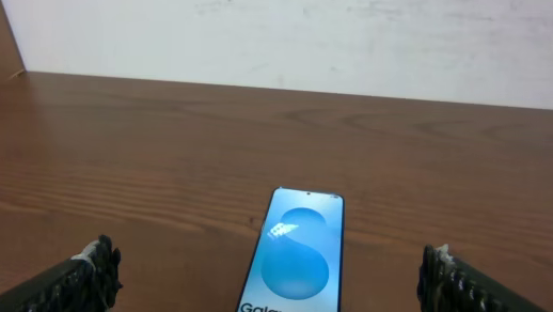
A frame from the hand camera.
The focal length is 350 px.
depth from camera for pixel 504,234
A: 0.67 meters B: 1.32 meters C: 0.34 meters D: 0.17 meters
C: 0.34 meters
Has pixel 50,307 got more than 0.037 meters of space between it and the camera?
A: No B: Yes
B: Yes
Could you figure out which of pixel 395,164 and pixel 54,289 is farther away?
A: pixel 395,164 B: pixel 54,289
A: pixel 395,164
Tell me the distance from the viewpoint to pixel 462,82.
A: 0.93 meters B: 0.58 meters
B: 0.58 meters
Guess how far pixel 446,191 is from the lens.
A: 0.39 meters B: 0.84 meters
A: 0.39 meters
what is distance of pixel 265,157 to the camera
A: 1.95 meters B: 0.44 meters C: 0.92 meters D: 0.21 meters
B: 0.44 meters
